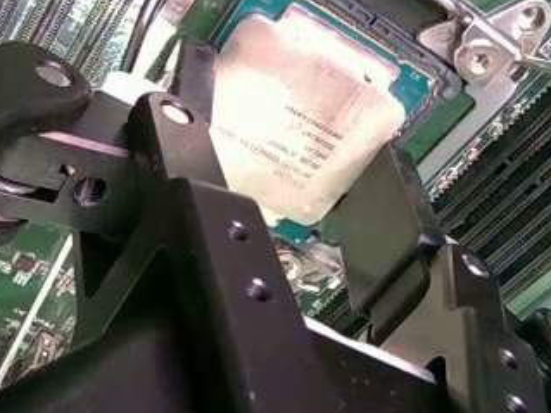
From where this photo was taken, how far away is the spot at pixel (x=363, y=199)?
15.3 centimeters
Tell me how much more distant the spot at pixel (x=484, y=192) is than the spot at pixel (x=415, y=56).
2.3 centimeters
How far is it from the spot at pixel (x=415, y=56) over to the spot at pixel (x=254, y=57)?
3.5 centimeters
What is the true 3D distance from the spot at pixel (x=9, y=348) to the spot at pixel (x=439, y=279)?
14.1 centimeters
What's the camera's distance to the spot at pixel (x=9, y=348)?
20.5 centimeters
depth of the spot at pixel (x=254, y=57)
14.2 centimeters
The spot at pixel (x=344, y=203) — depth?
16.1 centimeters
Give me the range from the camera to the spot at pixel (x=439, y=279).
12.0 centimeters
